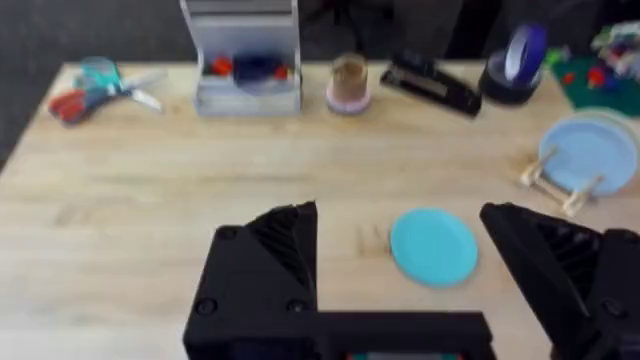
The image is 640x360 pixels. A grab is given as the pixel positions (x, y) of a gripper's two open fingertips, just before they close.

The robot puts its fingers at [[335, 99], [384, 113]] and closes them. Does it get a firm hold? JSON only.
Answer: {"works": false, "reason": "misses"}

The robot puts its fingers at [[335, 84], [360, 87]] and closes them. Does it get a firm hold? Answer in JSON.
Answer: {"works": false, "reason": "too_narrow"}

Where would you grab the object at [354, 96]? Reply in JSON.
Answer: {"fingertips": [[325, 82], [371, 85]]}

